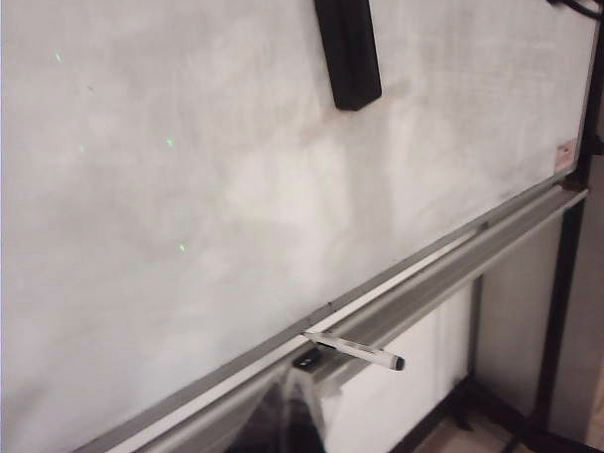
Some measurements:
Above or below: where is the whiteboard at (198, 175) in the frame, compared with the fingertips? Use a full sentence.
The whiteboard at (198, 175) appears above the fingertips in the frame.

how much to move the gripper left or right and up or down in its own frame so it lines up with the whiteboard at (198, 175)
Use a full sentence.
To center the whiteboard at (198, 175) on the tool axis, the gripper moves 10.5 cm to the left and 8.1 cm down.

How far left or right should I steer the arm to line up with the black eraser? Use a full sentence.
The lateral offset of the black eraser from the gripper fingertips is 2.7 cm to the right.

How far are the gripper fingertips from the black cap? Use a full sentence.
The distance from the fingertips to the black cap is 44.9 cm.

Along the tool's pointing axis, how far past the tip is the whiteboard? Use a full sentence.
Counting only the direction the gripper points, the whiteboard is ahead of the jaw tips by 29.7 cm.

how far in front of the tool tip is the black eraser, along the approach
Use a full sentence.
Counting only the direction the gripper points, the black eraser is ahead of the jaw tips by 40.9 cm.

